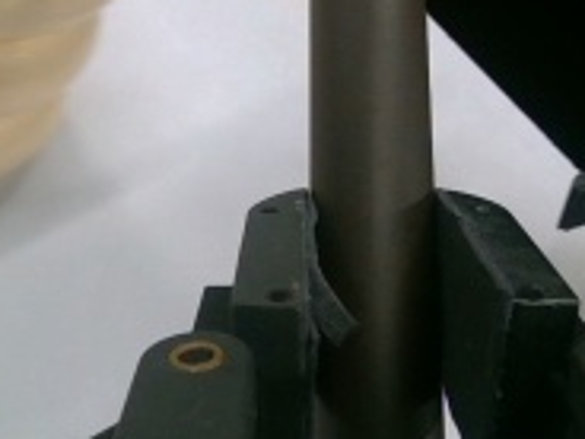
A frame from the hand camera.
Depth comparison of point column 437, row 297 and point column 265, row 116: the farther is point column 265, row 116.
When point column 112, row 52 and the dark comb at column 370, row 179 are compared by distance to the camera, the closer is the dark comb at column 370, row 179.
The dark comb at column 370, row 179 lies at a distance from point column 265, row 116 of about 0.239 m.
The scene depth at point column 81, row 227 is 0.234 m.
